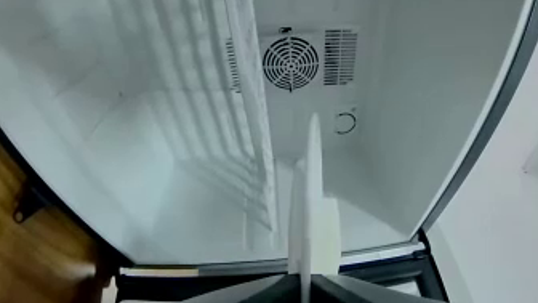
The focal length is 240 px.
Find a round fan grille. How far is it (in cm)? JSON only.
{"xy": [289, 61], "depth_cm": 35.2}
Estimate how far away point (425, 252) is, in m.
0.33
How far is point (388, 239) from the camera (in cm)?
34.5
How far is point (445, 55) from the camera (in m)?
0.21
